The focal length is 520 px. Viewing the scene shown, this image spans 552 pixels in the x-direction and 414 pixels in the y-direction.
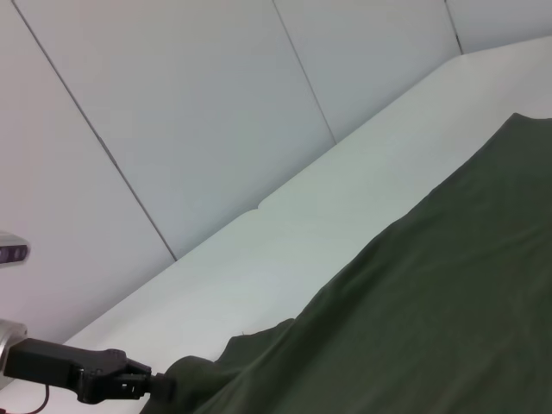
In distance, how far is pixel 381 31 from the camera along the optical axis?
1.042m

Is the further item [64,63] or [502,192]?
[64,63]

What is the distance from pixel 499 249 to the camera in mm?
484

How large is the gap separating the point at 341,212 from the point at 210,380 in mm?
314

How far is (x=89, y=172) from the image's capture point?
0.788 metres

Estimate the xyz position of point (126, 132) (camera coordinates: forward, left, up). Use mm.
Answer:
(810, 238, 118)

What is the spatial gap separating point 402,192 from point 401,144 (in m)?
0.178

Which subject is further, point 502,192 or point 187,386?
point 502,192

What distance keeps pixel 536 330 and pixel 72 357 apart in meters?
0.384

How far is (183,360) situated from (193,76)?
0.496 m

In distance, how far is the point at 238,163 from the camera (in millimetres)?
918

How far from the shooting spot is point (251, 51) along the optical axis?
2.963 ft

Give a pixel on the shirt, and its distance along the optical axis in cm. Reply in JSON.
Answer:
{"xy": [431, 302], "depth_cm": 46.2}

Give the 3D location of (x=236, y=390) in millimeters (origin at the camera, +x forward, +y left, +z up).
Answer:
(473, 40, -163)

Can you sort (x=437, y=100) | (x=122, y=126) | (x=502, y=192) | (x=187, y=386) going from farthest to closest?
(x=437, y=100) → (x=122, y=126) → (x=502, y=192) → (x=187, y=386)

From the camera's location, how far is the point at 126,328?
2.368ft

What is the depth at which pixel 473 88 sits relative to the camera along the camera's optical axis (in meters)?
0.917

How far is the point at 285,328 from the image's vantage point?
1.736 feet
